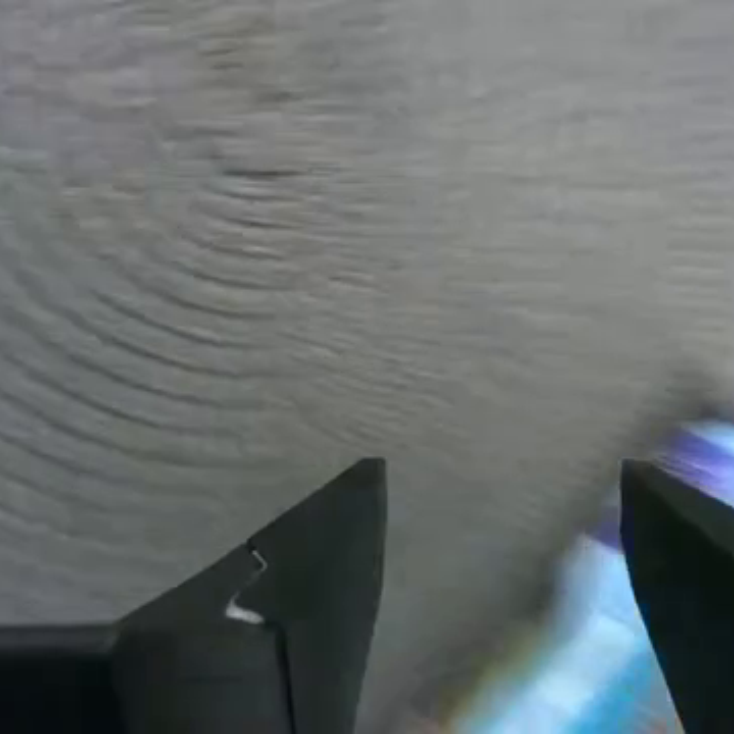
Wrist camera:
The remaining forward travel before the fingers are even with the bar near 598,635 is 2.8 centimeters.
To be in line with the bar near 598,635, the fingertips should slide 2.6 centimeters right.
